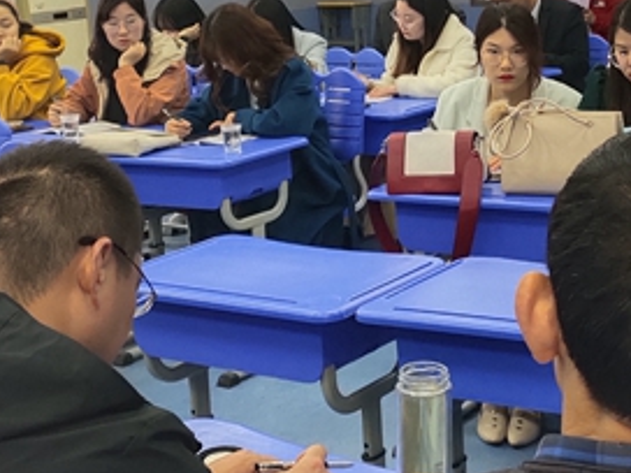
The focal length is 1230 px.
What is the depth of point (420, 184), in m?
2.91
